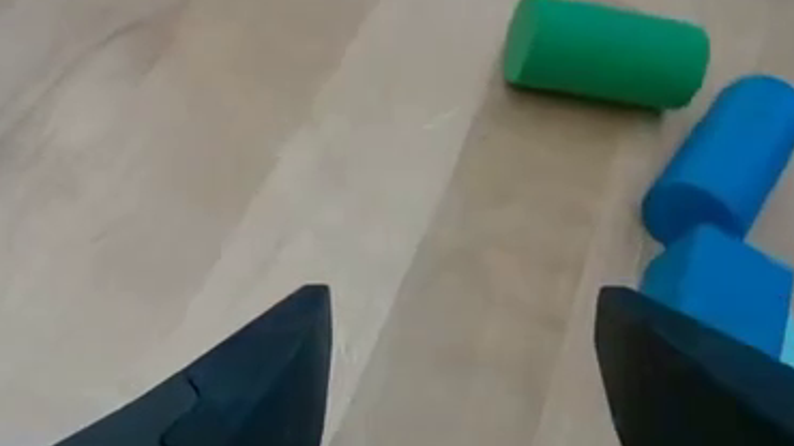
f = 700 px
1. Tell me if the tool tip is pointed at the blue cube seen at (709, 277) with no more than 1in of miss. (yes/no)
No
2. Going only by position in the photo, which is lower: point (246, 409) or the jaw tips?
Point (246, 409)
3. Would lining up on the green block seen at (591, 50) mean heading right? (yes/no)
Yes
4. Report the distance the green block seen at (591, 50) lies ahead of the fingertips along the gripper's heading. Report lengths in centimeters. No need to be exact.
Around 13cm
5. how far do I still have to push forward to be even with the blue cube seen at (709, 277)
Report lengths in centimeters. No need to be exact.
Around 7cm
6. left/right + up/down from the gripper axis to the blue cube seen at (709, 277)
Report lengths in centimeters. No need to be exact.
7cm to the right; 2cm down
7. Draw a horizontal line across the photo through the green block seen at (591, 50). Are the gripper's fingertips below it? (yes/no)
Yes
